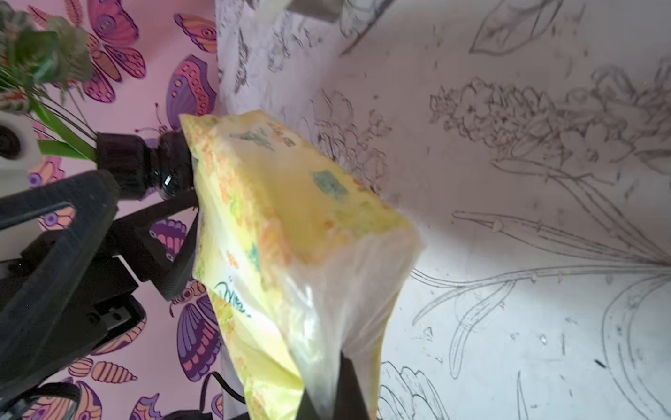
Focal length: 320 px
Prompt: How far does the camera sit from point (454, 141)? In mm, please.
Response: 166 mm.

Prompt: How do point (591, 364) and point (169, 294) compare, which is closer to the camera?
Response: Point (591, 364).

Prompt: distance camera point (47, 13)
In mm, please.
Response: 501 mm.

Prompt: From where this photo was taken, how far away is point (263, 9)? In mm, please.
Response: 215 mm.

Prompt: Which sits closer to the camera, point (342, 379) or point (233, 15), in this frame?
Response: Point (342, 379).

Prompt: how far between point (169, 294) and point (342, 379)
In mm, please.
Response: 164 mm.

